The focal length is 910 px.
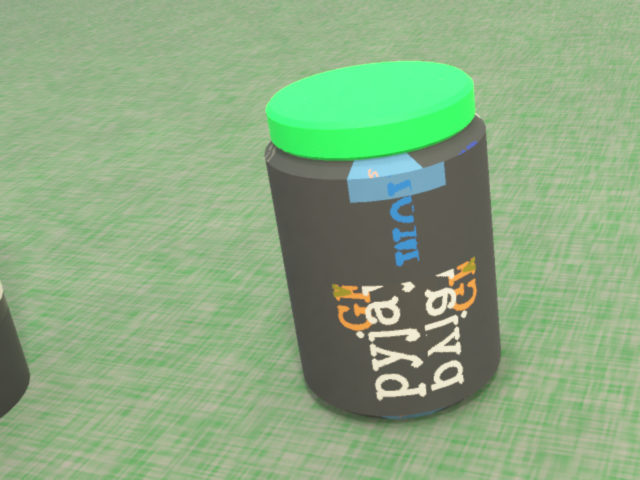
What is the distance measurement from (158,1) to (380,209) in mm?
1213

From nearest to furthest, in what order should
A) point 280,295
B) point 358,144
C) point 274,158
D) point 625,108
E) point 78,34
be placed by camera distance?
point 358,144, point 274,158, point 280,295, point 625,108, point 78,34

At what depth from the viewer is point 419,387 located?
1.207 ft

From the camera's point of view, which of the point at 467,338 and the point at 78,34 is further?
the point at 78,34

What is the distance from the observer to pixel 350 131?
0.327 meters

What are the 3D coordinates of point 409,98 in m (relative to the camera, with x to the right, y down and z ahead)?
(0.033, -0.053, 0.342)

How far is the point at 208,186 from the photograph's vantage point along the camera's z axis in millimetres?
664

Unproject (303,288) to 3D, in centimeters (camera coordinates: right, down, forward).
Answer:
(-0.7, 2.0, 36.9)

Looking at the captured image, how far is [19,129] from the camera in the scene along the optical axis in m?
0.878

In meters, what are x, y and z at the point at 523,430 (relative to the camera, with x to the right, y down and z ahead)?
(0.081, 0.076, 0.363)

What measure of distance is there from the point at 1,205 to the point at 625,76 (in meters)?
0.511

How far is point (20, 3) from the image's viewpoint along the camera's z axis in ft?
5.438

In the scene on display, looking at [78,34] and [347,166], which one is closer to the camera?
[347,166]

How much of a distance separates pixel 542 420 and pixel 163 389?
0.569ft

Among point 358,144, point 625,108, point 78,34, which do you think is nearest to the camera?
point 358,144

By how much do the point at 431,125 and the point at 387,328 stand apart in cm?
8.1

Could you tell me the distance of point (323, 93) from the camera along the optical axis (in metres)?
0.365

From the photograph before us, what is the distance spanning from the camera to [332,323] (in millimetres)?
364

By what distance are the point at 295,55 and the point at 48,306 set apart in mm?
542

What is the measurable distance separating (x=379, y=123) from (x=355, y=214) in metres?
0.035

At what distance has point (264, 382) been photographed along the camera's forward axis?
421mm

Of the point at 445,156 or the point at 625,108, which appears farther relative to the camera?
the point at 625,108

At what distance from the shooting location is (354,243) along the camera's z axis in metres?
0.342
